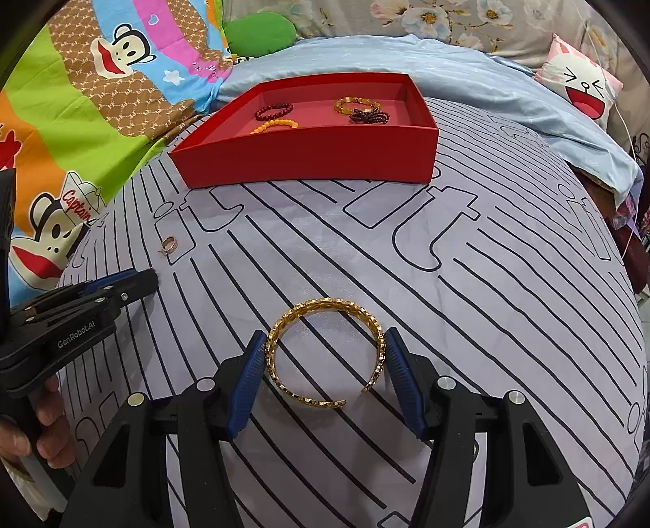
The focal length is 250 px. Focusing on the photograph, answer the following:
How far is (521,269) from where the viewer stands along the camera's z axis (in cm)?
13.2

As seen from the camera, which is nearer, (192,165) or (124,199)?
(192,165)

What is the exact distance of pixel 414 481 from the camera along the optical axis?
0.267 feet

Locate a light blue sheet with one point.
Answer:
(447,69)

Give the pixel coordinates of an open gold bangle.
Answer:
[325, 353]

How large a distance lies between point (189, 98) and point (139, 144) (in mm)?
164

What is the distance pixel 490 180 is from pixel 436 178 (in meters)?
0.057

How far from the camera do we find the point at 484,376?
0.104m

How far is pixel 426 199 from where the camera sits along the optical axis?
177 mm

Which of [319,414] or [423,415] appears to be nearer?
[423,415]

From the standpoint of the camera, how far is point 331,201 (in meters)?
0.186

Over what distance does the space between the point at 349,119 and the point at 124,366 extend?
352mm

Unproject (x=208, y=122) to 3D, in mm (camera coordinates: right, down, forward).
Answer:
(-140, -177, 234)

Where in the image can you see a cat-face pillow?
(585, 89)

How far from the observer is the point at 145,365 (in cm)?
12.9

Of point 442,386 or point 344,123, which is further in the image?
point 344,123

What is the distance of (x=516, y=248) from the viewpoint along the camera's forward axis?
0.142m

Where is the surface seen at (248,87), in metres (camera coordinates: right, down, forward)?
(-0.177, -0.419, 0.431)

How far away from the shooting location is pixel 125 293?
0.128m

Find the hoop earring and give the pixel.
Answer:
[169, 245]

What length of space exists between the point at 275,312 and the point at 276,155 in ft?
0.415
